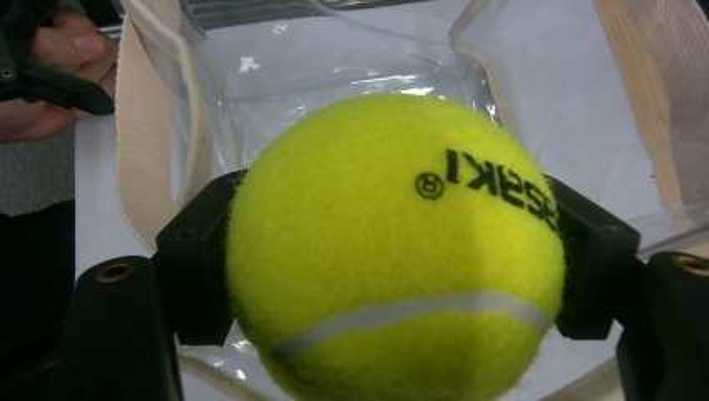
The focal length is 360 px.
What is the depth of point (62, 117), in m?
0.306
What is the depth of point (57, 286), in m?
0.413
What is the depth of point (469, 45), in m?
0.300
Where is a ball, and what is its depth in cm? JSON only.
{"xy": [393, 251], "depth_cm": 5.8}
